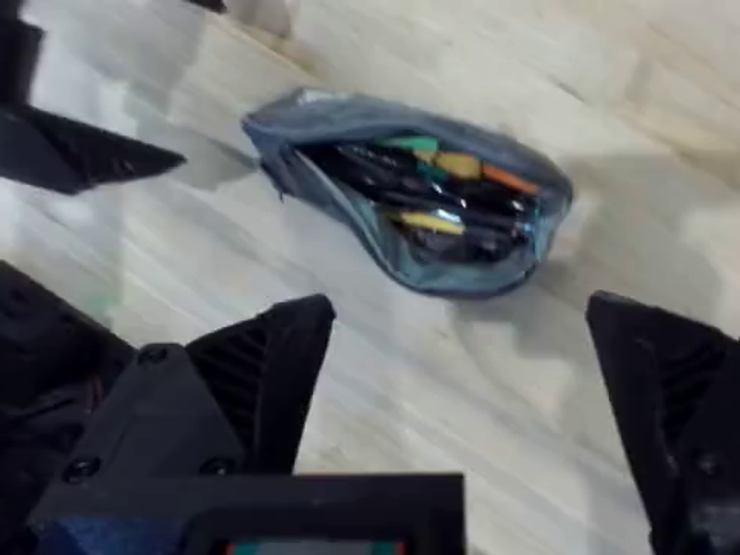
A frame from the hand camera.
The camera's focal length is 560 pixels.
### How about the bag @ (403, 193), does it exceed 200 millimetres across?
nope

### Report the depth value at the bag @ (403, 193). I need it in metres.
about 0.410 metres

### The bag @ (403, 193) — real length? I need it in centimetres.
about 21.3 centimetres

